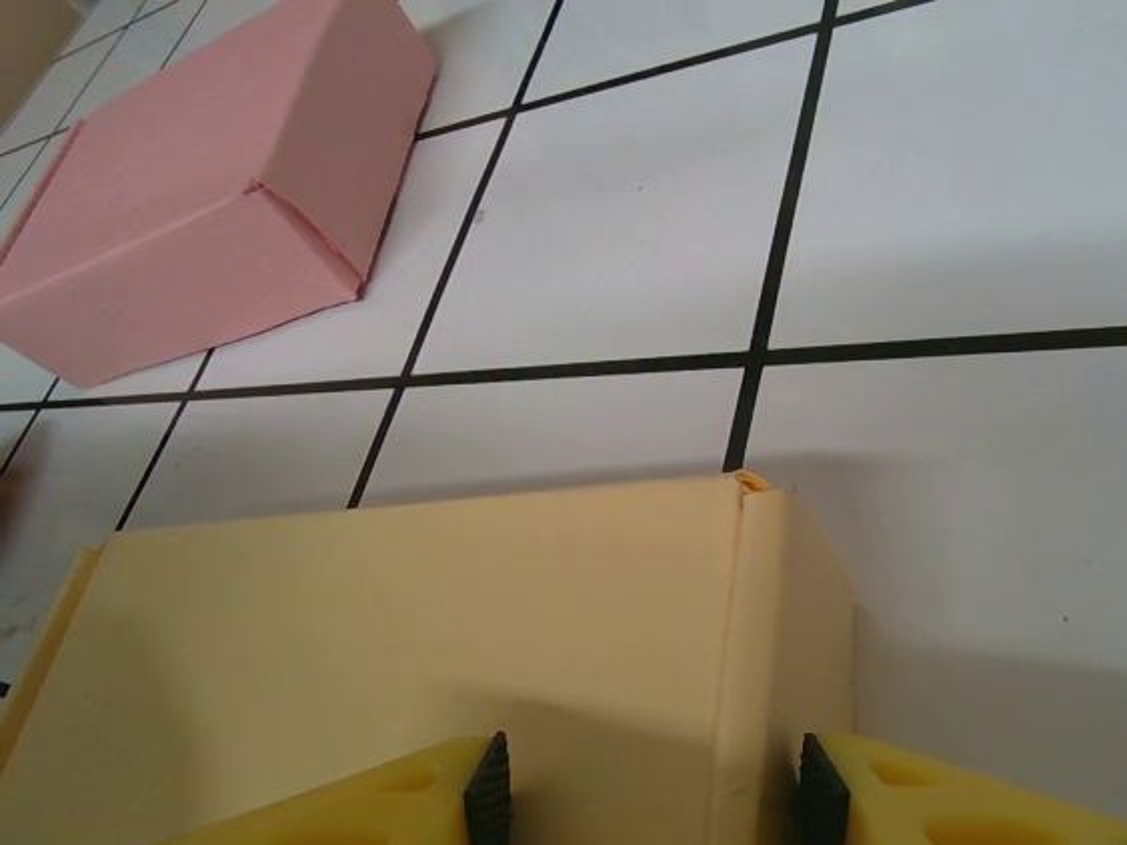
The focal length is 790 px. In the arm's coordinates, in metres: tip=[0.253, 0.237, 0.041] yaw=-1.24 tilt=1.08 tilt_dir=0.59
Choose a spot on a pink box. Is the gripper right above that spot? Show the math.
Pink box: at (211, 211)
Spot straight below the gripper: (657, 780)
Offset right in the image ≈ -0.123 m
Offset up in the image ≈ 0.157 m
Image right, in the arm's axes = (cos(yaw), sin(yaw)) = (cos(-1.24), sin(-1.24)) = (0.325, -0.946)
Image up, in the arm's axes = (-sin(yaw), cos(yaw)) = (0.946, 0.325)
Move = offset right × image right + offset up × image up = -0.123 × (0.325, -0.946) + 0.157 × (0.946, 0.325) = (0.109, 0.167) m
New position = tip + move = (0.253, 0.237) + (0.109, 0.167) = (0.362, 0.404) m
Distance to move = √(0.109² + 0.167²) = 0.199 m
Lined up (within 0.02 m)? 0.199 ≥ 0.02, so no
